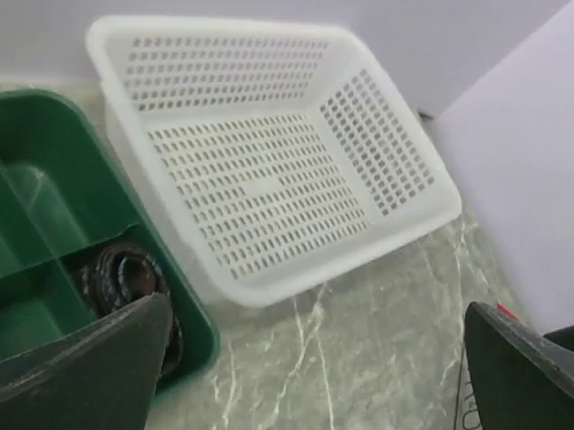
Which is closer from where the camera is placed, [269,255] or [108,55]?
[108,55]

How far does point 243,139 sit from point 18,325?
1.000 ft

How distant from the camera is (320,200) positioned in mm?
614

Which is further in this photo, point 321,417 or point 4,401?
point 321,417

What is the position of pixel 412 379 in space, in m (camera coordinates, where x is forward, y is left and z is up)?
(0.557, -0.137, -0.180)

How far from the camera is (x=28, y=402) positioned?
86 millimetres

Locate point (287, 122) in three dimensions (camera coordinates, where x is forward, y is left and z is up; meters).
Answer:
(0.651, -0.002, 0.111)

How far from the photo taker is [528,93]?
756 mm

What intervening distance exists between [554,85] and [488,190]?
0.598 feet

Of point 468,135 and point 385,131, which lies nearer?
point 385,131

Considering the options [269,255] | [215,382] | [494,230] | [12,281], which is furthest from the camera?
[494,230]

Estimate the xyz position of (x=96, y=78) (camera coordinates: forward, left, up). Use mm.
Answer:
(524, 179, 128)

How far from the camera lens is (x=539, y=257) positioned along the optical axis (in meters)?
0.764

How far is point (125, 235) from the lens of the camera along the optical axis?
0.395m

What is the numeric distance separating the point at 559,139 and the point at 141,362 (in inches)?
29.38

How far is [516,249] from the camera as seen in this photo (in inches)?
31.14

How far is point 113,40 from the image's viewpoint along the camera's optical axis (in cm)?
44.1

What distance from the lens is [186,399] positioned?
421mm

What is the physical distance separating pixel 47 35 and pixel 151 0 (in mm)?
88

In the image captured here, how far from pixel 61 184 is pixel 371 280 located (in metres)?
0.336

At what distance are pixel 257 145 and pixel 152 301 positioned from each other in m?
0.470

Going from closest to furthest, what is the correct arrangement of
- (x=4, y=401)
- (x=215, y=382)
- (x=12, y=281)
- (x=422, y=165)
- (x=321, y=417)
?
(x=4, y=401)
(x=12, y=281)
(x=215, y=382)
(x=321, y=417)
(x=422, y=165)

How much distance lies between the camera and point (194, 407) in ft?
1.384
